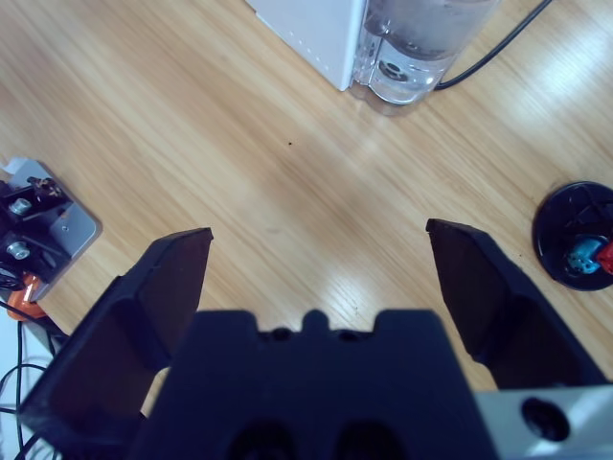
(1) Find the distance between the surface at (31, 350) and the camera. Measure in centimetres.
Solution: 29.0 cm
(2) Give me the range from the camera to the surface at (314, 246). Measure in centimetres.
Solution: 29.1 cm
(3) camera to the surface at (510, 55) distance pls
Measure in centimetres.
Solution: 29.4 cm
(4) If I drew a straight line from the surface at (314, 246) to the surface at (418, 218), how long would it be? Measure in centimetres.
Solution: 11.0 cm
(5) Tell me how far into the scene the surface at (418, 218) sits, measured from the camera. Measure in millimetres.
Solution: 291 mm
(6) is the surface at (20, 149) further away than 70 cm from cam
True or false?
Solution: False
